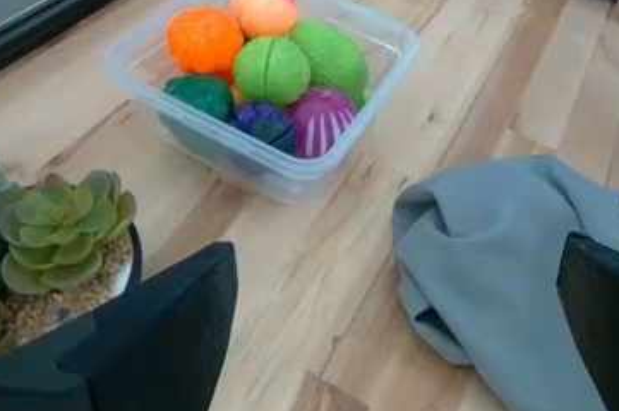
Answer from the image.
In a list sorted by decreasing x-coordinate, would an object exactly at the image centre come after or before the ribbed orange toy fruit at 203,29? Before
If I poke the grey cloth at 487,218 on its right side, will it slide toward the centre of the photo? Yes
